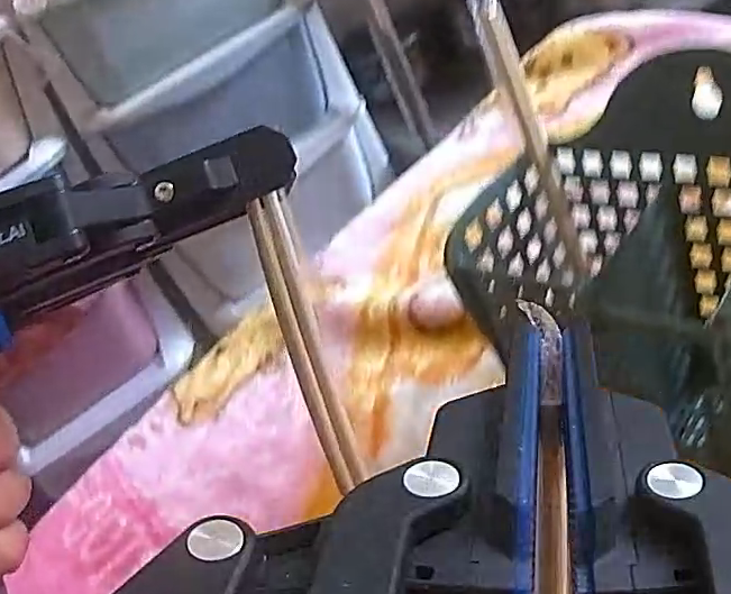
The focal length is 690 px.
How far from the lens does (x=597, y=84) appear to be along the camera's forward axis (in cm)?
57.8

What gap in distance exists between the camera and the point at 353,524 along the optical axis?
7.7 centimetres

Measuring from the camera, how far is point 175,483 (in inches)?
16.56

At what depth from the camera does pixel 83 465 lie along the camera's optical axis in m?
0.92

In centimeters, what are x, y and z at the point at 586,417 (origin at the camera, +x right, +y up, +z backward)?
(3.0, -1.7, -9.1)

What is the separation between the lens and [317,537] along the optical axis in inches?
3.10

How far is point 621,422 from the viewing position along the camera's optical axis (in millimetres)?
91

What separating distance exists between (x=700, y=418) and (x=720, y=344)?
0.05 metres

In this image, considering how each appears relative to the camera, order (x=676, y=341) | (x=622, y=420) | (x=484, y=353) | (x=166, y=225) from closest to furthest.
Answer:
(x=622, y=420), (x=166, y=225), (x=676, y=341), (x=484, y=353)

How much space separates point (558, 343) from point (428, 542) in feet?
0.16

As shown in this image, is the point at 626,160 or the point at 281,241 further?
the point at 626,160

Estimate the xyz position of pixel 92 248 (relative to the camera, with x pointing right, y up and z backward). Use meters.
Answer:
(-0.068, 0.009, -0.162)

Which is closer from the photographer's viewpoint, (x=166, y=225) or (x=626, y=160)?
(x=166, y=225)

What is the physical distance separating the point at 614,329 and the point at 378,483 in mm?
166

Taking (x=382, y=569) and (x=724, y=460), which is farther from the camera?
(x=724, y=460)

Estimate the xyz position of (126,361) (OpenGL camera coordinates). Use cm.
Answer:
(-33.2, -9.6, -91.1)

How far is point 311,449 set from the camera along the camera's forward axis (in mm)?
392

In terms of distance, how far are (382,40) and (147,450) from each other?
0.58m

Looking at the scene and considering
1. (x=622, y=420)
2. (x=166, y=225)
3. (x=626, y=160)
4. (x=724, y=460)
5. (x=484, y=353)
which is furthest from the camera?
(x=484, y=353)

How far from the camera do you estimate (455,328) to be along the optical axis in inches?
16.25

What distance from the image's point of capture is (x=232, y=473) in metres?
0.41

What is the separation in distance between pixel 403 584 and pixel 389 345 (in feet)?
1.19

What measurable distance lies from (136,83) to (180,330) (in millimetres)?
356
